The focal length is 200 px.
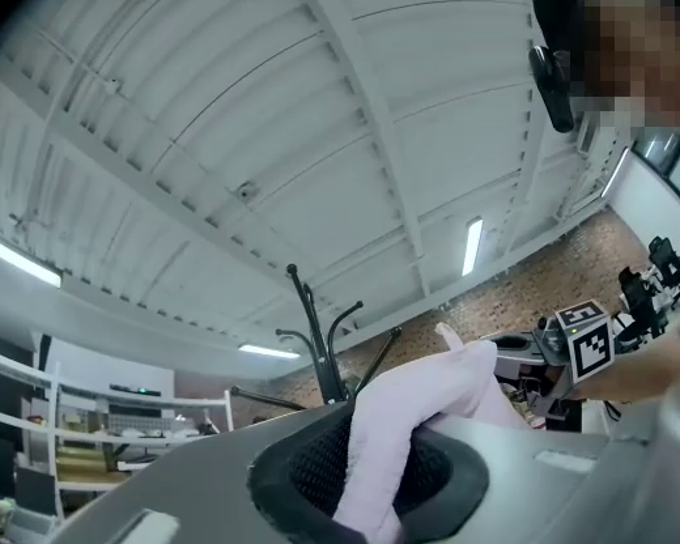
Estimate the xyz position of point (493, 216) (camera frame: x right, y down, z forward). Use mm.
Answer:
(2147, -848, 2325)

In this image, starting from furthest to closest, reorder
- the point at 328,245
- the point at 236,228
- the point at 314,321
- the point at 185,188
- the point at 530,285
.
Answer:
the point at 530,285 → the point at 328,245 → the point at 236,228 → the point at 185,188 → the point at 314,321

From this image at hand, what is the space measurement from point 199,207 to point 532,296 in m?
4.409

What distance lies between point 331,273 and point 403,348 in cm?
179.7

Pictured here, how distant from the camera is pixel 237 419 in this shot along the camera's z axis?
3528 mm

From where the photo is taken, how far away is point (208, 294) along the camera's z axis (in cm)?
202.4

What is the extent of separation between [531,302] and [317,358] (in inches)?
145.18

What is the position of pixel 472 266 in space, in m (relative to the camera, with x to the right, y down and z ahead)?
(1.837, -0.119, 2.419)

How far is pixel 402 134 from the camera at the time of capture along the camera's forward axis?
1316 millimetres

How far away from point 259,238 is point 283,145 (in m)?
0.814

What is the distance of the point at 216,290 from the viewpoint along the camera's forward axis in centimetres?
201.5

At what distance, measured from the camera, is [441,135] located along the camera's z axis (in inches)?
53.67

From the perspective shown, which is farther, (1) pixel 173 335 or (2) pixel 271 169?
(1) pixel 173 335

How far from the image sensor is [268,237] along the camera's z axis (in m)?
1.736

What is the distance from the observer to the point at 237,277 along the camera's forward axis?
6.469ft

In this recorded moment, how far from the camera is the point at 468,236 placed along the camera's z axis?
6.010 feet

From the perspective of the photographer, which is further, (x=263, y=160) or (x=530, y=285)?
(x=530, y=285)

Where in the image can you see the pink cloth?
[381,460]
